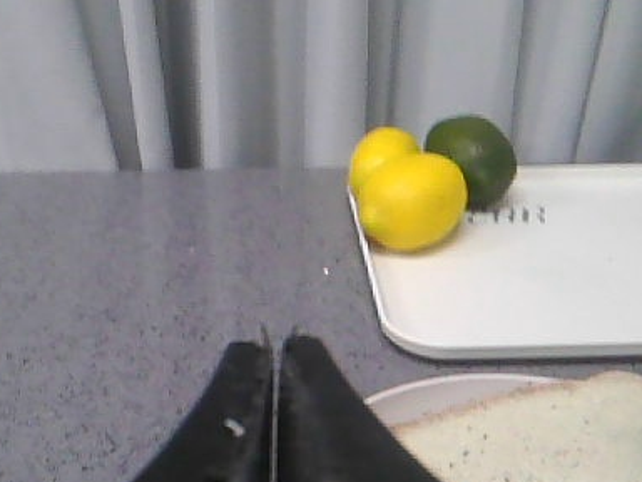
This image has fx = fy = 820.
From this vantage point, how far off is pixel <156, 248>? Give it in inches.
Roughly 23.1in from the viewpoint.
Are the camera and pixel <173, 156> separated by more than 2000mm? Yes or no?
No
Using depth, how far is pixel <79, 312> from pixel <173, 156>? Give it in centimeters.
Close to 29.2cm.
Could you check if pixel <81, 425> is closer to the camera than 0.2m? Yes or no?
No
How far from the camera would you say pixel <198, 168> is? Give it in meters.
Estimated at 0.775m.
